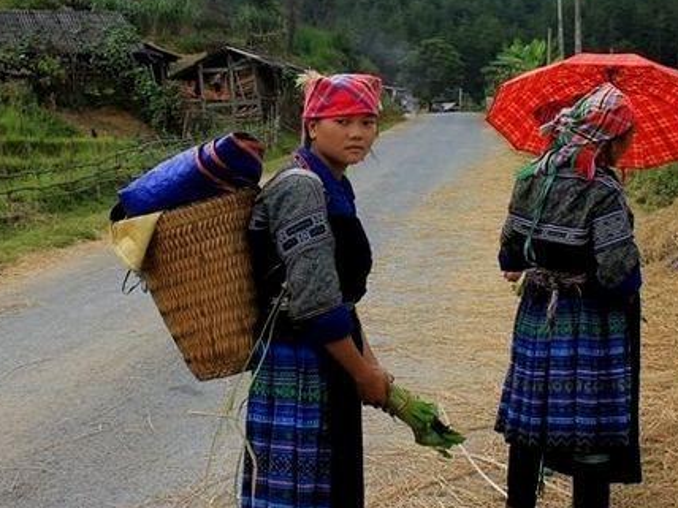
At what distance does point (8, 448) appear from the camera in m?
4.32

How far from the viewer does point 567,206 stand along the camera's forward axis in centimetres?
294

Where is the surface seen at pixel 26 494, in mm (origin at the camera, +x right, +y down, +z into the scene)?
(-1269, 975, 3781)

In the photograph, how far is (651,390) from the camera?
4.74 metres

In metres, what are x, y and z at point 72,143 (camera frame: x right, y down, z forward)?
(-5.73, -2.38, 19.84)

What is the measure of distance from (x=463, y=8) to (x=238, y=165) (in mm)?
76778

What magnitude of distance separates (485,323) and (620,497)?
2944 millimetres

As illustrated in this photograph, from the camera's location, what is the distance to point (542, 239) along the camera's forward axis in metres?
3.00

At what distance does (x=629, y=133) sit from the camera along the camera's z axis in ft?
9.66

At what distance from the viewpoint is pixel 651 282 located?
7.33 meters

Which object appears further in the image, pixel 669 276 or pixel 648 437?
pixel 669 276

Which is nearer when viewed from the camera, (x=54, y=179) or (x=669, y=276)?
(x=669, y=276)

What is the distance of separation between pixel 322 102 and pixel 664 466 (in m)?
2.38

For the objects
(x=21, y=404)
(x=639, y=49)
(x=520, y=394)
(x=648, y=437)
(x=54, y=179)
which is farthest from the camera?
(x=639, y=49)

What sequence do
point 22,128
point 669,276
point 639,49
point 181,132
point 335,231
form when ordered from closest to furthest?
point 335,231
point 669,276
point 22,128
point 181,132
point 639,49

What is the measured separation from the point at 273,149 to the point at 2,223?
40.4ft

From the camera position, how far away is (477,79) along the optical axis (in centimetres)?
6824

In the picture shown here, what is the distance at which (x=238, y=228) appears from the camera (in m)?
2.16

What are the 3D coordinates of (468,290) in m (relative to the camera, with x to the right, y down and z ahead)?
(1.03, 0.29, 7.54)

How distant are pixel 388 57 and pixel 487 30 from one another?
49.1 ft

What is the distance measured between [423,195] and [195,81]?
14.7 m

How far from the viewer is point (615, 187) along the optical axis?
2.91 meters

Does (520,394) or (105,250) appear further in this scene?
(105,250)
